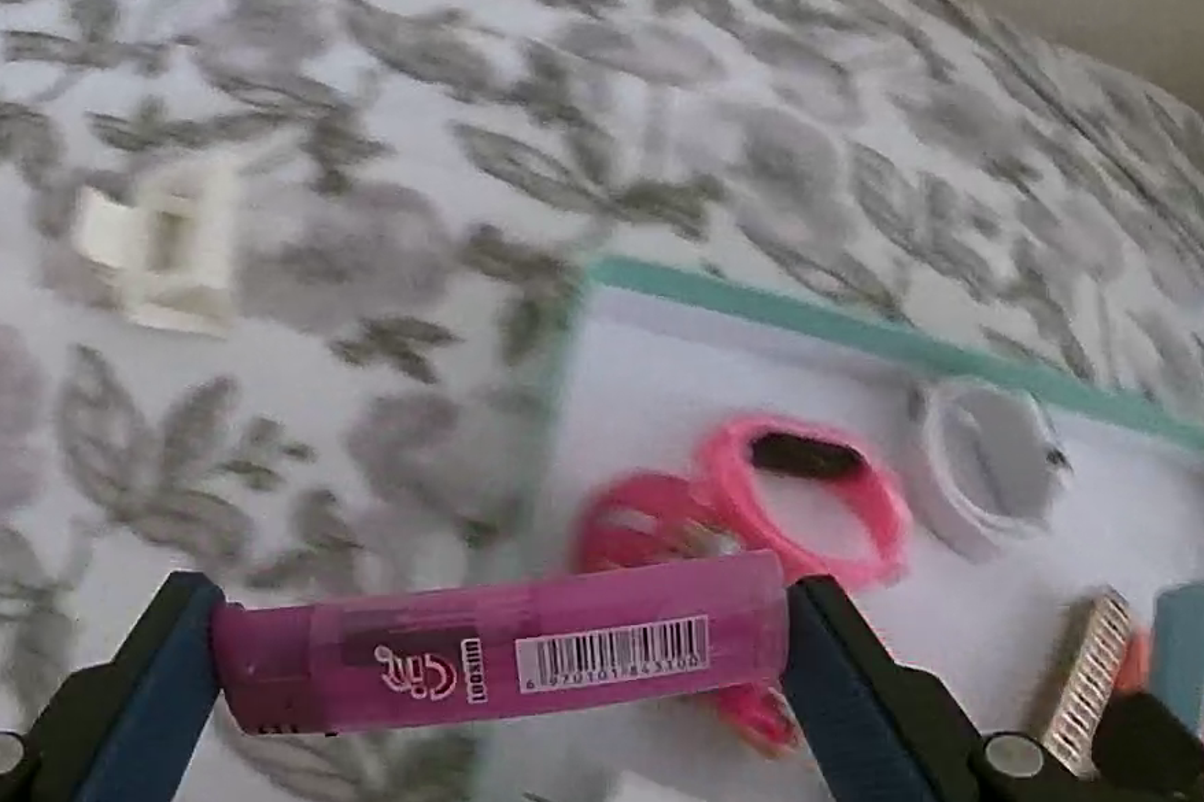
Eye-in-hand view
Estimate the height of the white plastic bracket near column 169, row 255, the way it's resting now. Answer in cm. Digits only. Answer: 2.9
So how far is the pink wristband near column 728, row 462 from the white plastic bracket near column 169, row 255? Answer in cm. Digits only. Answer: 17.1
